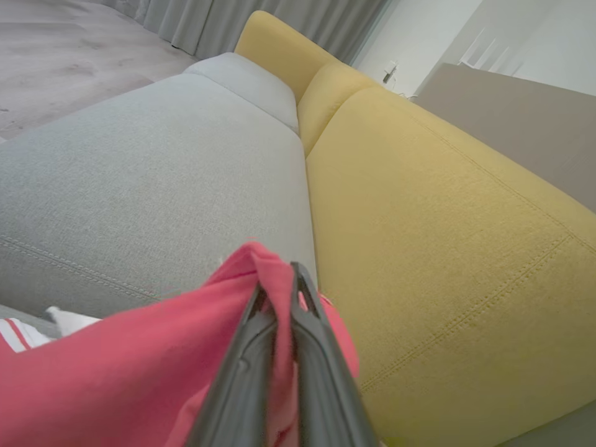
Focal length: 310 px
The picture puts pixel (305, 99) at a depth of 80.6 inches.
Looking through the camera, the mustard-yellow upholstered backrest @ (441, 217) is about 17.2 inches away.
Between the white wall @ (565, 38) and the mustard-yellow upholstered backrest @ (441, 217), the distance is 50.3 inches.
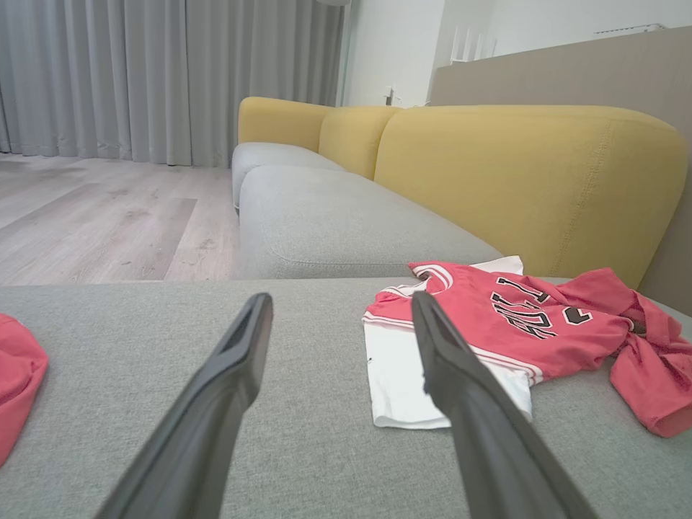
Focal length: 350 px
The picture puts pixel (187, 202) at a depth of 82.7 inches.
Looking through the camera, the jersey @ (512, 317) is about 15.0 inches away.
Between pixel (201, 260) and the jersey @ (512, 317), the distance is 48.7 inches.
